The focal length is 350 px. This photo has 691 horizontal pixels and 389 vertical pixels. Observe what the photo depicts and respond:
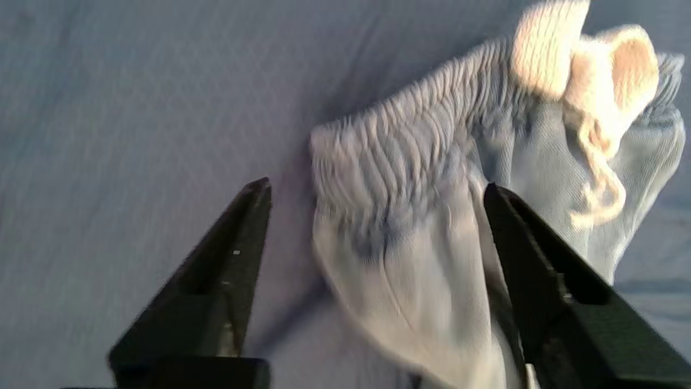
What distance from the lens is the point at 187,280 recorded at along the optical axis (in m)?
0.072

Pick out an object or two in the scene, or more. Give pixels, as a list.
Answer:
- white drawstring [593,156]
